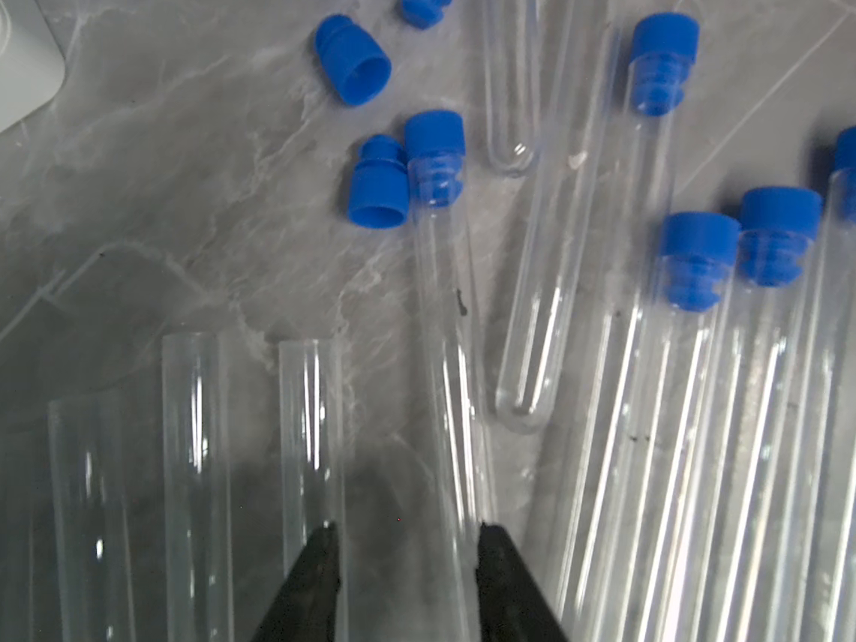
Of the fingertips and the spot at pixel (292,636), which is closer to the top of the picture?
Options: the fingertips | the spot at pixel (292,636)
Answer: the fingertips
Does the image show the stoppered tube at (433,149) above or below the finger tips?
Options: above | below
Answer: above
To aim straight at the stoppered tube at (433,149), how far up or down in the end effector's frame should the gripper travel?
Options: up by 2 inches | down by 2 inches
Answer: up by 2 inches
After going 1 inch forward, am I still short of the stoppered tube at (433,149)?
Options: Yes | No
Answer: Yes
